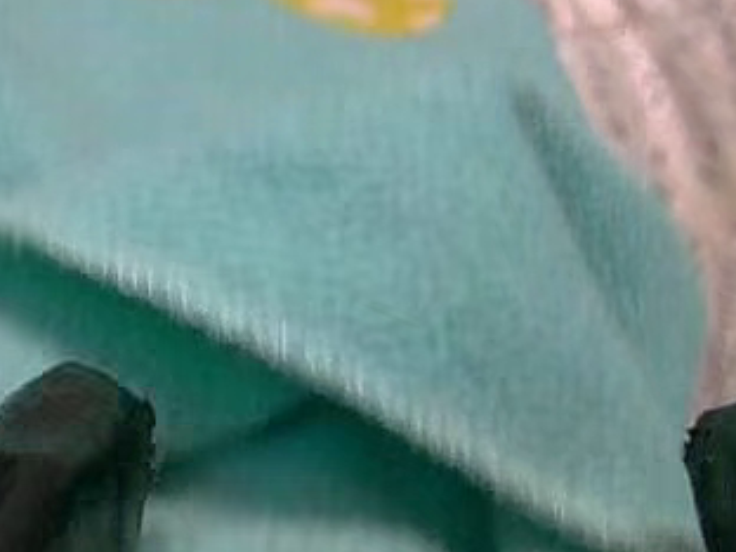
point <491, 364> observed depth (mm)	113
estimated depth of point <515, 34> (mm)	297
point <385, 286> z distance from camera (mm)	112
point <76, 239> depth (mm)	110
